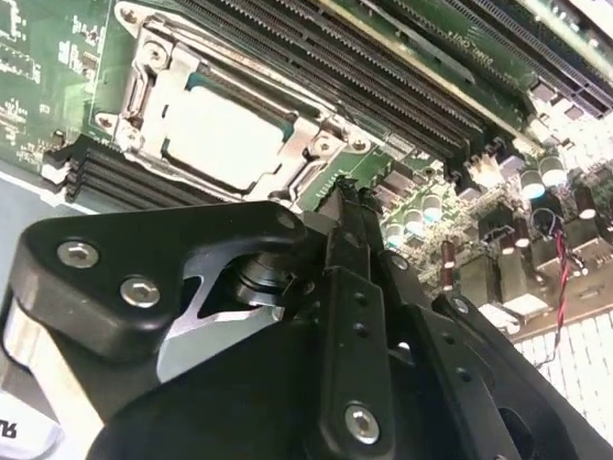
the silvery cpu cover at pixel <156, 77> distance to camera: 0.160 m.
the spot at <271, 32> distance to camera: 0.143 m.
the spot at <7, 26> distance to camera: 0.161 m.
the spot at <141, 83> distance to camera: 0.163 m.
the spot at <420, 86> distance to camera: 0.148 m.
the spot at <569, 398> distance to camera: 0.173 m.
